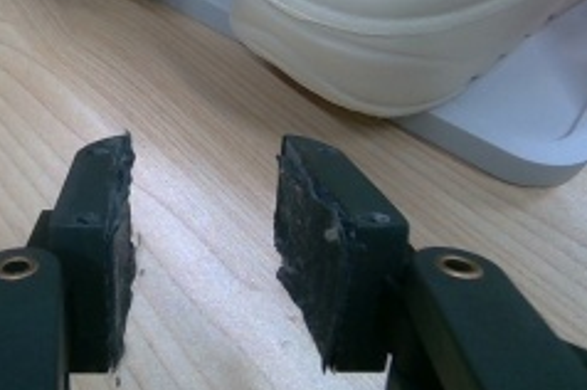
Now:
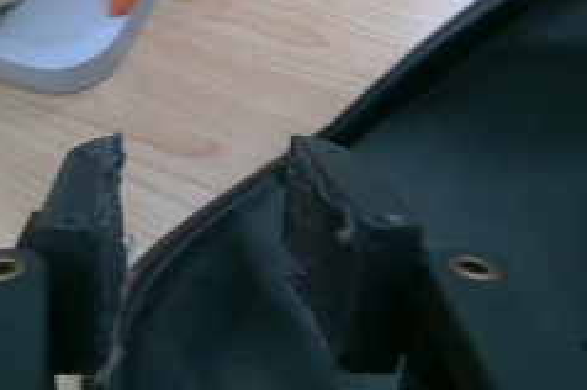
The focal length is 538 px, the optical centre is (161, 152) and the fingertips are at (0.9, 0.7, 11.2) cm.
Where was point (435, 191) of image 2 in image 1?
out of view
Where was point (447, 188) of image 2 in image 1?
out of view
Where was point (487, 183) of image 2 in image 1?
out of view
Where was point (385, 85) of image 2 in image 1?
out of view
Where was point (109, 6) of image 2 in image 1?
out of view
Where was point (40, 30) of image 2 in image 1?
[502, 111]
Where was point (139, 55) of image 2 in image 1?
out of view
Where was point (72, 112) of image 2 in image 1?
[531, 209]
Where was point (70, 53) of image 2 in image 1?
[555, 149]
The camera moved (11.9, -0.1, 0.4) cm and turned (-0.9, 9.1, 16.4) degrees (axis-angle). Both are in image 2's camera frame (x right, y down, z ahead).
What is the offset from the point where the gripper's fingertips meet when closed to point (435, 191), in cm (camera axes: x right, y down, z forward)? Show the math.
Same point in image 1: out of view, so can't triangulate
Depth by eye ≈ 13.5 cm
Right of the camera = (x − centre x) × depth ÷ focal length = (435 − 161) × 13.5 ÷ 538 = 6.9 cm
Down from the camera = (y − centre y) × depth ÷ focal length = (191 − 152) × 13.5 ÷ 538 = 1.0 cm
From the fingertips = (right, down, depth) − fingertips = (6.9, 1.0, 13.5) − (0.9, 0.7, 11.2) = (6.0, 0.3, 2.3) cm
Between the fingers? no
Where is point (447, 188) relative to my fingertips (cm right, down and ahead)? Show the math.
Same point in image 1: out of view, so can't triangulate
Depth by eye ≈ 13.8 cm
Right of the camera = (x − centre x) × depth ÷ focal length = (447 − 161) × 13.8 ÷ 538 = 7.3 cm
Down from the camera = (y − centre y) × depth ÷ focal length = (188 − 152) × 13.8 ÷ 538 = 0.9 cm
From the fingertips = (right, down, depth) − fingertips = (7.3, 0.9, 13.8) − (0.9, 0.7, 11.2) = (6.4, 0.2, 2.6) cm
Between the fingers? no
